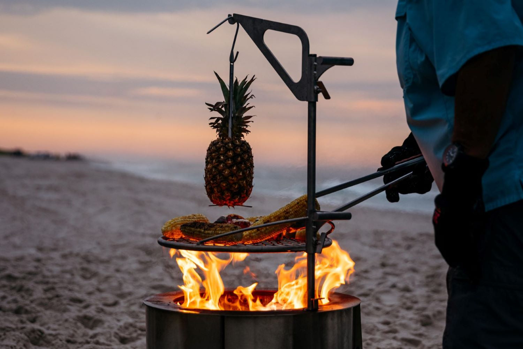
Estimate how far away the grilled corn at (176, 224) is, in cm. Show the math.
Endpoints: (162, 235), (203, 215)
Physical size ≈ 23.7 cm
Apparent size = √((203 - 162)² + (235 - 215)²) = 46 px
Focal length ≈ 560 px
Distance = focal length · physical size / apparent size = 560 · 23.7 / 46 = 288.5 cm
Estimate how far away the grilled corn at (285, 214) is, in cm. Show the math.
Endpoints: (241, 241), (317, 200)
Physical size ≈ 41.8 cm
Apparent size = √((317 - 241)² + (241 - 200)²) = 86 px
Distance = focal length · physical size / apparent size = 560 · 41.8 / 86 = 272.2 cm
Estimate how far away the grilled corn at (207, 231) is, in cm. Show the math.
Endpoints: (180, 231), (243, 234)
Physical size ≈ 30.4 cm
Apparent size = √((243 - 180)² + (234 - 231)²) = 63 px
Distance = focal length · physical size / apparent size = 560 · 30.4 / 63 = 270.2 cm
